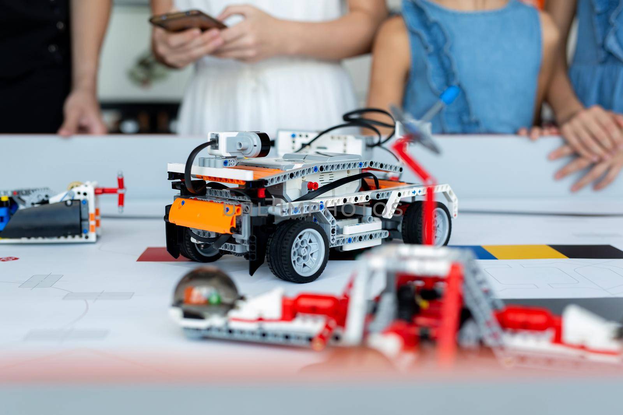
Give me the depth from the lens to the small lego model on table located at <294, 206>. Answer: About 0.931m.
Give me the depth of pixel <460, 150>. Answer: About 1.410m.
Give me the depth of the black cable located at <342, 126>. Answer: About 1.112m.
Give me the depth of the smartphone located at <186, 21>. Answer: About 1.316m.
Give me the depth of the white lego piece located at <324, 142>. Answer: About 1.142m.
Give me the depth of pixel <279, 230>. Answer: About 0.921m.
